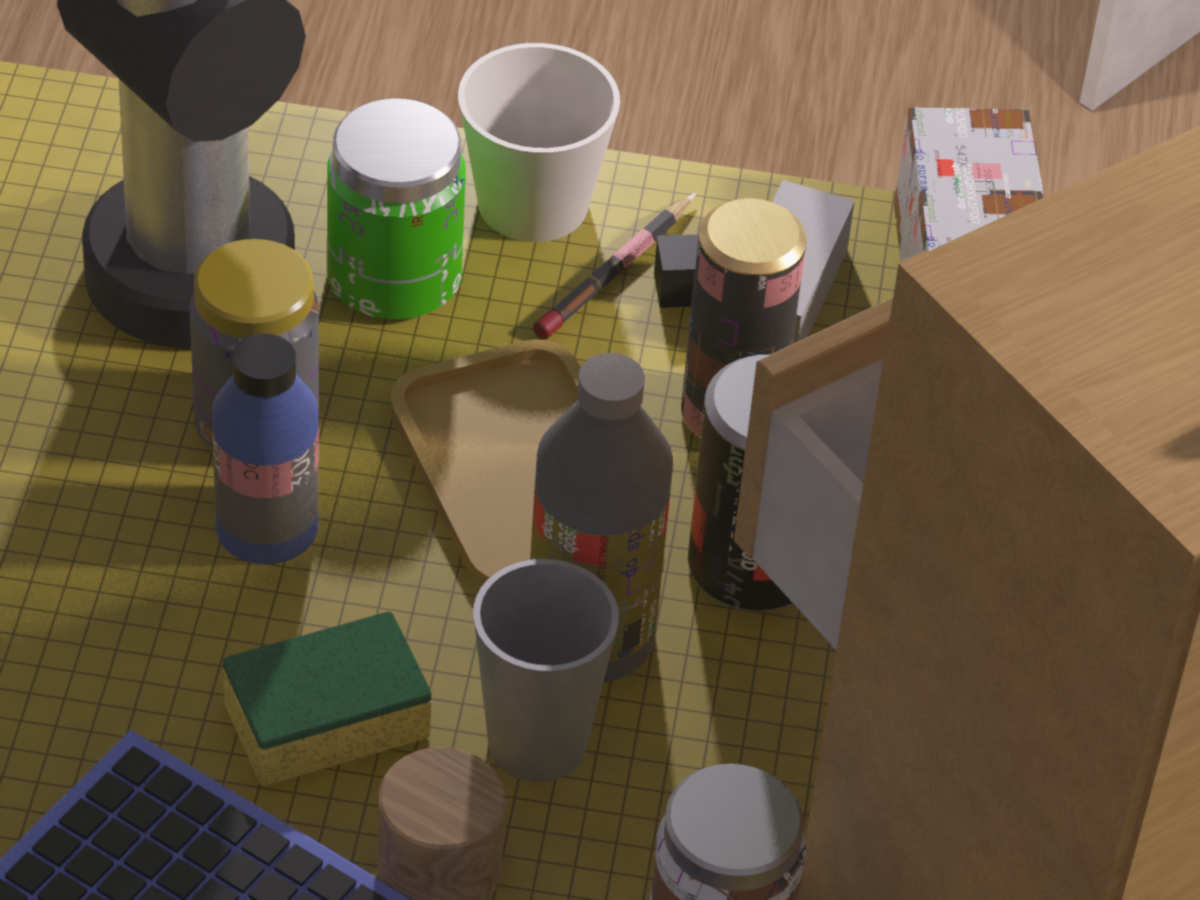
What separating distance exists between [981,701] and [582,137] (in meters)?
0.610

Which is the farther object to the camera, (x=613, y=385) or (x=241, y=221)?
(x=241, y=221)

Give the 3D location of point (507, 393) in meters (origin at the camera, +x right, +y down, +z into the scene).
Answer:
(-0.048, -0.029, 1.935)

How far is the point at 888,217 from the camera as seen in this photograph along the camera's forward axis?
2044 millimetres

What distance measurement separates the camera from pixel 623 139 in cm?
314.6

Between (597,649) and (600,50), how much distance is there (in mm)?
1579

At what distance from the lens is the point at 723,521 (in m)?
1.804

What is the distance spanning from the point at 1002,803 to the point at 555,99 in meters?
0.630

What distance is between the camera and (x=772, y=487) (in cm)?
163.2

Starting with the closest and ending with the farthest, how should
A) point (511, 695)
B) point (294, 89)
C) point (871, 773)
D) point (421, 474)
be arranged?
1. point (871, 773)
2. point (511, 695)
3. point (421, 474)
4. point (294, 89)

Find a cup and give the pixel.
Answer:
(536, 136)

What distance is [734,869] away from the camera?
1.588 meters

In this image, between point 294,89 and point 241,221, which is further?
point 294,89

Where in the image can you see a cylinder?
(441, 826)

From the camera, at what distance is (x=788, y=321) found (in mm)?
1862

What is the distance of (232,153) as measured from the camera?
6.200 ft

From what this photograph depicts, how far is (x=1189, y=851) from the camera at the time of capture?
1494 mm

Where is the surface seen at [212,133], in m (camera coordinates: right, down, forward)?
(-0.191, -0.156, 1.846)

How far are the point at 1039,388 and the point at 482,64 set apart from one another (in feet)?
2.223
